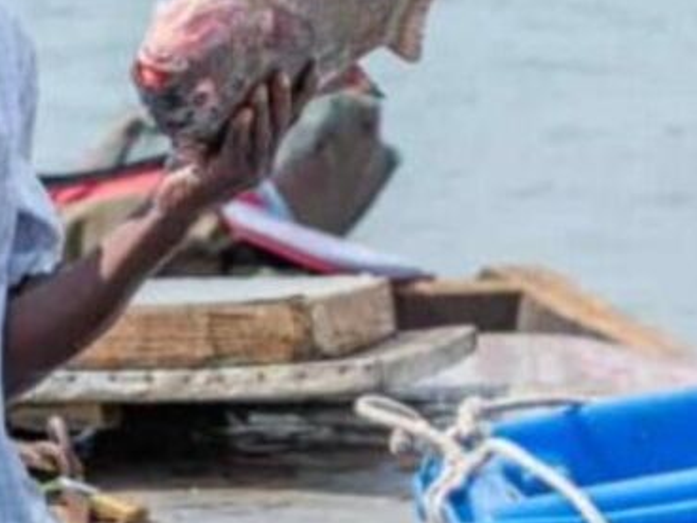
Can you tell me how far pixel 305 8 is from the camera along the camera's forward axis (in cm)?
951

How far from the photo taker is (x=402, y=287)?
687 inches

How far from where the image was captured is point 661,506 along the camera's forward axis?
6915mm

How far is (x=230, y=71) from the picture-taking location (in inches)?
370

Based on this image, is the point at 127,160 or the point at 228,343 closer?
the point at 228,343

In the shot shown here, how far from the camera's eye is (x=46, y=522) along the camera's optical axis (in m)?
10.4

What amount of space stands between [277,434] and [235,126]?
4.97m

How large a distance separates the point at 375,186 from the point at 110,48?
16053mm

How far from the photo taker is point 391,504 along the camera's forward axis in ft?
43.7

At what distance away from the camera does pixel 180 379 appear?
530 inches

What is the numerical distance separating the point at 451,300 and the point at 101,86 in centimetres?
1722

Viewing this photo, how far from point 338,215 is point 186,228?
10291mm

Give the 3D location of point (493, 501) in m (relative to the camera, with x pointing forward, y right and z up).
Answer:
(7.07, 0.14, -0.23)

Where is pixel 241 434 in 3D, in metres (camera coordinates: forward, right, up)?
(14.43, -0.21, -0.34)

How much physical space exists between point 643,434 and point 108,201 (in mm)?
9006

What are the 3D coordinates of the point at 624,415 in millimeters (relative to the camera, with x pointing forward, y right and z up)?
(7743, 289, -162)

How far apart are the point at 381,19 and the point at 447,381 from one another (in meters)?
5.96

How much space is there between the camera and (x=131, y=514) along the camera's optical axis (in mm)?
12464

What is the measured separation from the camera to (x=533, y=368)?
53.2 ft
